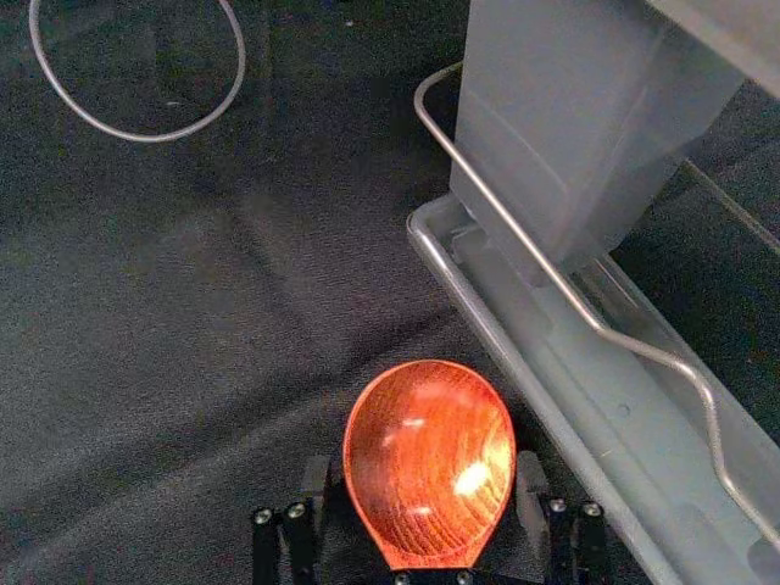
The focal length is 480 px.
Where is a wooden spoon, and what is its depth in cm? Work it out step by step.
Pixel: (429, 441)
Edge pixels: (344, 465), (513, 465)
Apparent size = 513 - 344 = 169 px
True size ≈ 6.1 cm
Distance from the camera = focal length · true size / apparent size = 480 · 6.1 / 169 = 17.3 cm
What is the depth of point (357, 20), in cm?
31.2
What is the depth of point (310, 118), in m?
0.273
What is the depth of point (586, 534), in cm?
12.8
